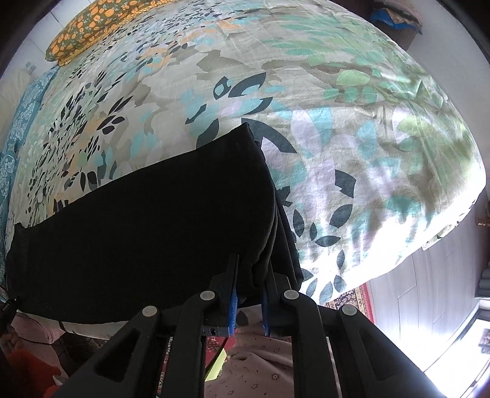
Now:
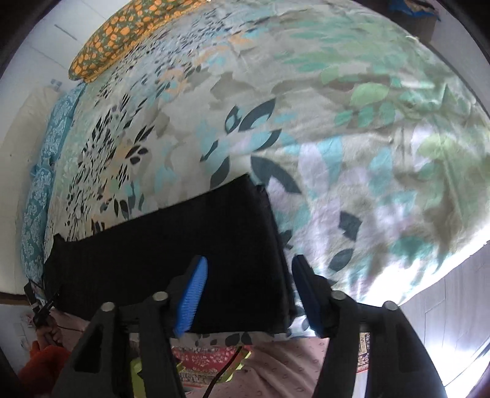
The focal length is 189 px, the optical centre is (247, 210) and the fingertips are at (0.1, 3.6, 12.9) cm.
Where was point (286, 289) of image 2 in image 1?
[289, 249]
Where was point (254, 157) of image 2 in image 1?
[245, 119]
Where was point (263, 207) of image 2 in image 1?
[261, 158]
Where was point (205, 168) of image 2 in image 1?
[191, 130]
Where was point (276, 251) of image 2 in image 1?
[275, 206]
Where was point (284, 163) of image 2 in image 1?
[277, 125]
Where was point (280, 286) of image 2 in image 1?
[284, 246]
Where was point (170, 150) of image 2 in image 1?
[150, 116]
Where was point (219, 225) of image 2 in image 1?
[208, 181]
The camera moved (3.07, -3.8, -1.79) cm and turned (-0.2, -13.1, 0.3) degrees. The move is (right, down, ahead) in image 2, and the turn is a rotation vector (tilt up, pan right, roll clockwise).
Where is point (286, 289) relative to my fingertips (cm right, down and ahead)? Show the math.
Match in image 1: (289, 249)
Lens distortion: small
With the camera's turn undone = (289, 249) rotated by (0.2, 13.1, -0.3) degrees = (338, 251)
Shift in x = 338 − 286 = 52 px
Pixels from centre = 338 − 247 = 91 px
Depth = (focal length × move right − pixels from centre × move ahead) ÷ shift = (189 × 3.07 − 91 × (-1.79)) ÷ 52 = (580.23 − (-162.89)) ÷ 52 = 743.12 ÷ 52 = 14.3 cm
Right of the camera ≈ 3.1 cm
Down from the camera ≈ 6.5 cm
Offset = (right, down, depth) − fingertips = (3.1, 6.5, 14.3) − (0.1, 3.6, 12.9) = (3.0, 2.9, 1.4) cm
Between the fingers? no
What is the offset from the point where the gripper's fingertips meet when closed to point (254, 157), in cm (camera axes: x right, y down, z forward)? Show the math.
Match in image 1: (245, 119)
Lens distortion: too large to triangulate
Depth by eye ≈ 19.1 cm
Right of the camera = (x − centre x) × depth ÷ focal length = (254 − 247) × 19.1 ÷ 189 = 0.7 cm
Down from the camera = (y − centre y) × depth ÷ focal length = (157 − 210) × 19.1 ÷ 189 = -5.4 cm
Offset = (right, down, depth) − fingertips = (0.7, -5.4, 19.1) − (0.1, 3.6, 12.9) = (0.6, -9.0, 6.2) cm
Between the fingers? no
